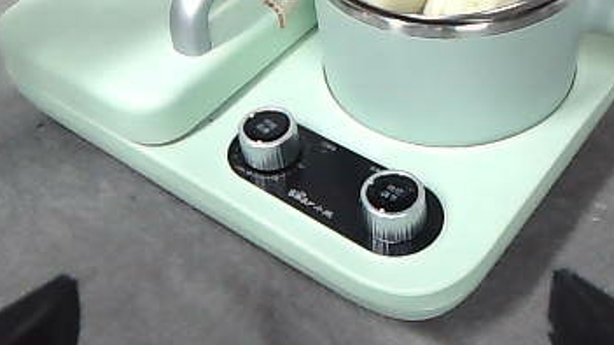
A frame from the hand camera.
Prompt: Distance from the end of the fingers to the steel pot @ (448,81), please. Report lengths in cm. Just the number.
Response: 29.5

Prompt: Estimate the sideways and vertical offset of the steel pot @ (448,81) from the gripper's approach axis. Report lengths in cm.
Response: 7.0 to the right; 6.1 down

